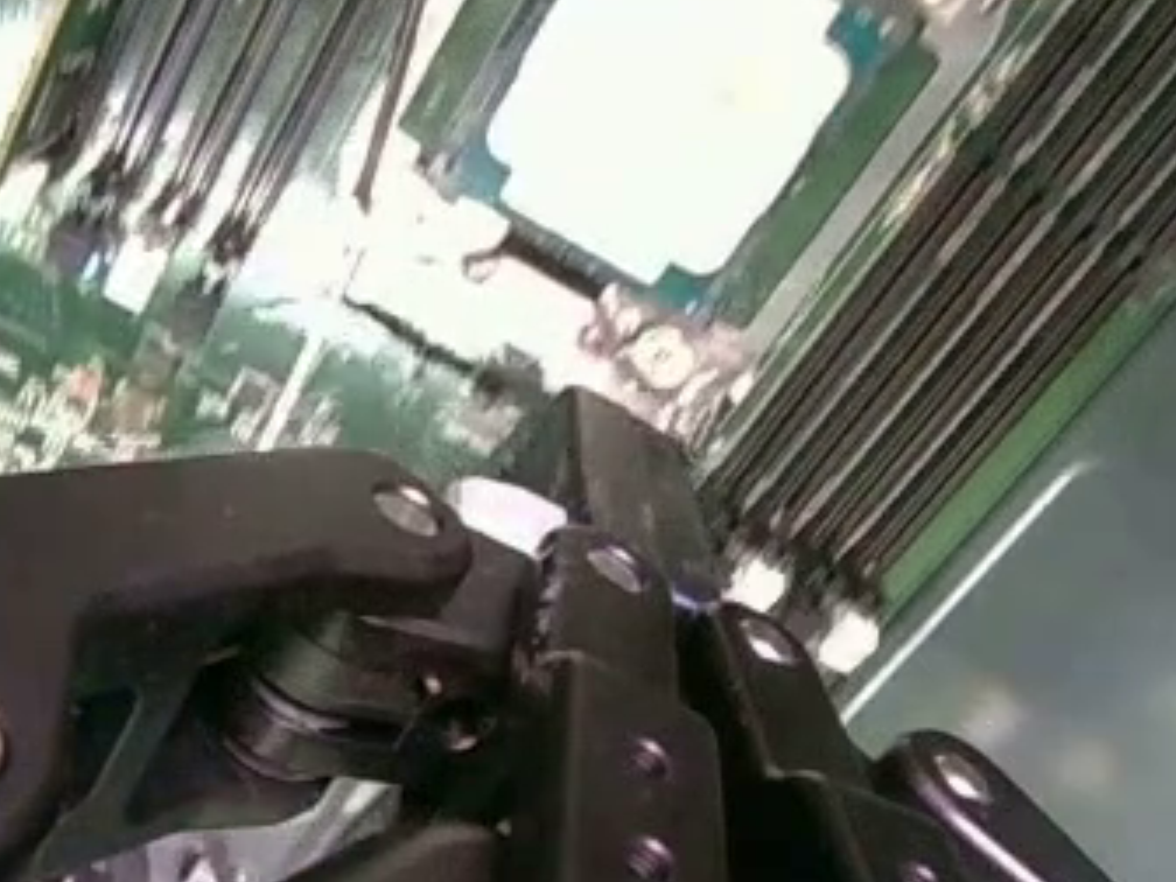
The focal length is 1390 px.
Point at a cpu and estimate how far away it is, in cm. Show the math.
Position in the image: (670, 64)
Endpoints: (544, 15), (790, 176)
Apparent span = sqrt((790 - 544)**2 + (176 - 15)**2) = 294 px
Actual span ~ 4.5 cm
Depth = focal length * actual span / apparent span = 1390 * 4.5 / 294 = 21.3 cm
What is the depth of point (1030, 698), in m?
0.221
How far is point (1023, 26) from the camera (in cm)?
20.7
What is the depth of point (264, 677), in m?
0.107
